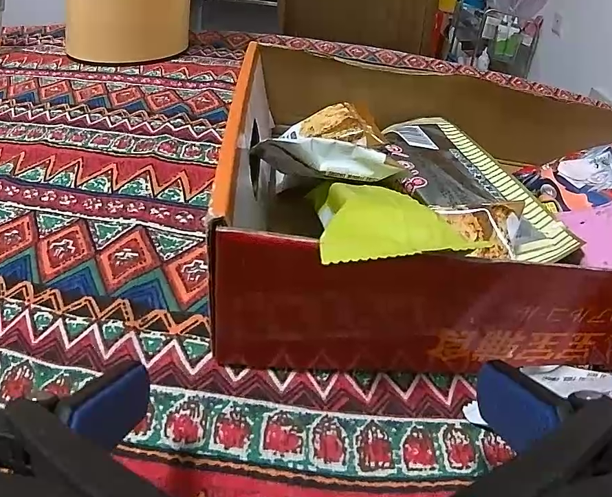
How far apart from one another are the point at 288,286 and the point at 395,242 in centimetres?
3.9

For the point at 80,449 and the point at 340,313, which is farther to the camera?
the point at 340,313

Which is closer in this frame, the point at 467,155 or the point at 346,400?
the point at 346,400

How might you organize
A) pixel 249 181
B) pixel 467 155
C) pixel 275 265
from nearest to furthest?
pixel 275 265, pixel 249 181, pixel 467 155

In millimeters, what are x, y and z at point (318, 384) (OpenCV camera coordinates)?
(5, 56, 206)

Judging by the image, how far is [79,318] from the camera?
21.4 centimetres

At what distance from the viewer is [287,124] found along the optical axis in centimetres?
37.6

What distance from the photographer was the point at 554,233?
0.806ft

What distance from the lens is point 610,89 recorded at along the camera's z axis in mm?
1330

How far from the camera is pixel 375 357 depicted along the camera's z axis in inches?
8.04

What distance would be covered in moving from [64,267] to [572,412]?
228mm

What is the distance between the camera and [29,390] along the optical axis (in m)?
0.179

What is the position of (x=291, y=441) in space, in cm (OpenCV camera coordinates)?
(-0.5, 7.2, 18.2)

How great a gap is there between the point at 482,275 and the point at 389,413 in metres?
0.068

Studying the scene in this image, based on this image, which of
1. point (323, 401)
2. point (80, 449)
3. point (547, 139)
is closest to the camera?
point (80, 449)

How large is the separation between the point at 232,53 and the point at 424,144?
31.6 cm

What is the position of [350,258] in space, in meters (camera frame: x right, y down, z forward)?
(0.014, 0.003, 0.159)

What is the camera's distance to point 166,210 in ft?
0.943

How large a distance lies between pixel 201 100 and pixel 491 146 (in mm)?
243

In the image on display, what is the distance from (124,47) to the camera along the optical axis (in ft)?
1.538

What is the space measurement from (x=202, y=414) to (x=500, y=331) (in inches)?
4.79

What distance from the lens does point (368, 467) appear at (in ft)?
0.580

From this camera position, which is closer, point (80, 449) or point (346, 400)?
point (80, 449)
